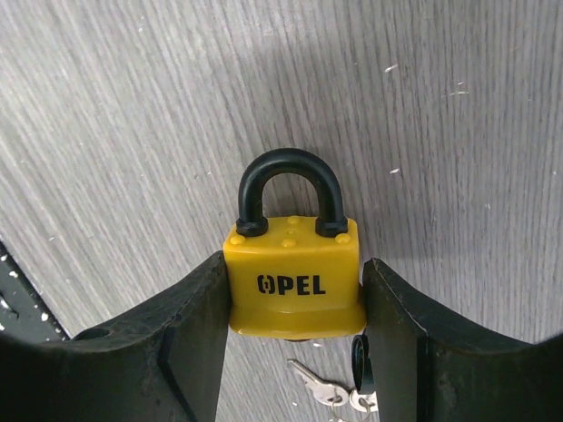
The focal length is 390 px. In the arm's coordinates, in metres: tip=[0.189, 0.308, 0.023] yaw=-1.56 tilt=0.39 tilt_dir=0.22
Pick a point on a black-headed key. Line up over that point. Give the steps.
Black-headed key: pixel (360, 362)
Going straight down, the gripper lands at: (299, 263)
Offset right in the image ≈ 0.028 m
Offset up in the image ≈ -0.060 m
Image right, in the arm's axes = (cos(yaw), sin(yaw)) = (cos(-1.56), sin(-1.56)) = (0.011, -1.000)
Image up, in the arm's axes = (-sin(yaw), cos(yaw)) = (1.000, 0.011)
Move = offset right × image right + offset up × image up = 0.028 × (0.011, -1.000) + (-0.060) × (1.000, 0.011) = (-0.060, -0.029) m
New position = tip + move = (0.189, 0.308) + (-0.060, -0.029) = (0.129, 0.279) m
Length of the move = √((-0.060)² + (-0.029)²) = 0.067 m
Lined up already (within 0.02 m)? 0.067 ≥ 0.02, so no
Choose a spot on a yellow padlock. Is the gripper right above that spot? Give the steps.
Yellow padlock: pixel (294, 286)
Going straight down, the gripper lands at: (299, 263)
Offset right in the image ≈ 0.001 m
Offset up in the image ≈ 0.005 m (measured in the arm's xy plane; from this camera angle, the point appears below the landing spot)
Image right, in the arm's axes = (cos(yaw), sin(yaw)) = (cos(-1.56), sin(-1.56)) = (0.011, -1.000)
Image up, in the arm's axes = (-sin(yaw), cos(yaw)) = (1.000, 0.011)
Move = offset right × image right + offset up × image up = 0.001 × (0.011, -1.000) + 0.005 × (1.000, 0.011) = (0.005, -0.001) m
New position = tip + move = (0.189, 0.308) + (0.005, -0.001) = (0.194, 0.307) m
Length of the move = √(0.005² + (-0.001)²) = 0.005 m
Lined up (within 0.02 m)? 0.005 < 0.02, so yes
